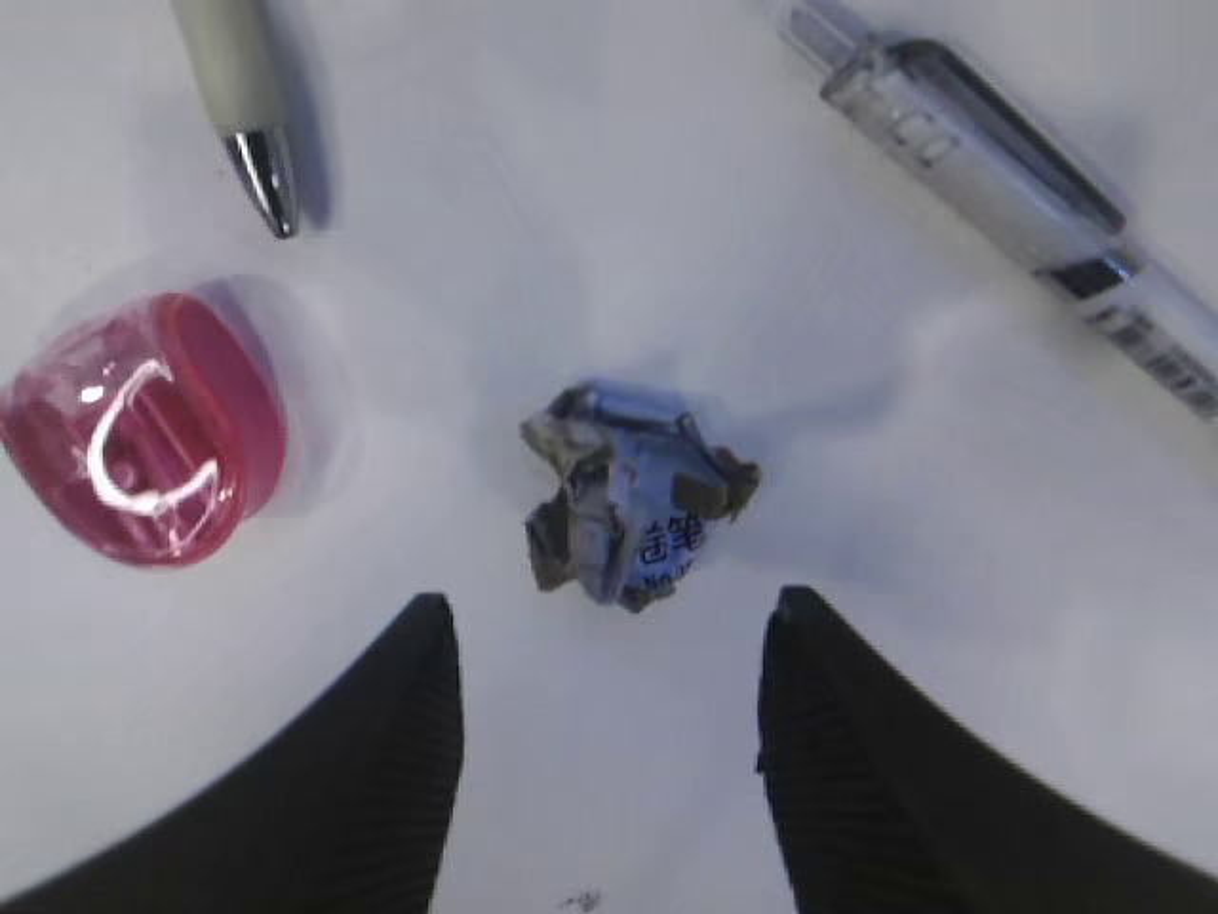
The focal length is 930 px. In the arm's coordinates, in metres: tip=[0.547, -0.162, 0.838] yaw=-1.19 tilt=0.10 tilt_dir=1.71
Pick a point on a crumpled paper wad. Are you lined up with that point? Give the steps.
Crumpled paper wad: at (632, 496)
Where the gripper would land: (613, 542)
Error right in the image ≈ 0.003 m
Error up in the image ≈ 0.004 m
Image right, in the arm's axes = (cos(yaw), sin(yaw)) = (cos(-1.19), sin(-1.19)) = (0.372, -0.928)
Image up, in the arm's axes = (-sin(yaw), cos(yaw)) = (0.928, 0.372)
Move = error right × image right + error up × image up = 0.003 × (0.372, -0.928) + 0.004 × (0.928, 0.372) = (0.005, -0.001) m
Goal = tip + move = (0.547, -0.162) + (0.005, -0.001) = (0.552, -0.163) m
Length of the move = √(0.005² + (-0.001)²) = 0.005 m
Lined up (within 0.02 m)? 0.005 < 0.02, so yes
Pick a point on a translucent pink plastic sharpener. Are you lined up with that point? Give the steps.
Translucent pink plastic sharpener: at (143, 448)
Where the gripper would land: (613, 542)
Error right in the image ≈ -0.077 m
Error up in the image ≈ 0.008 m
Image right, in the arm's axes = (cos(yaw), sin(yaw)) = (cos(-1.19), sin(-1.19)) = (0.372, -0.928)
Image up, in the arm's axes = (-sin(yaw), cos(yaw)) = (0.928, 0.372)
Move = error right × image right + error up × image up = -0.077 × (0.372, -0.928) + 0.008 × (0.928, 0.372) = (-0.021, 0.074) m
Goal = tip + move = (0.547, -0.162) + (-0.021, 0.074) = (0.526, -0.088) m
Length of the move = √((-0.021)² + 0.074²) = 0.077 m
Lined up (within 0.02 m)? 0.077 ≥ 0.02, so no
